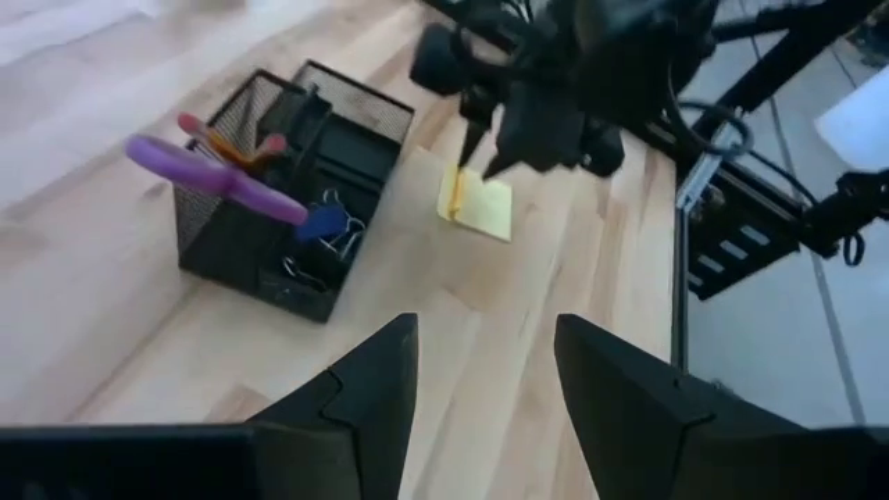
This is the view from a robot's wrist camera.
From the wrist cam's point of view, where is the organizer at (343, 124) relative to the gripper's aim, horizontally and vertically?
0.109 m left, 0.027 m up
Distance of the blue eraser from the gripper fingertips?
~0.246 m
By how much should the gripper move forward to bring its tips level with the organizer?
~0.337 m
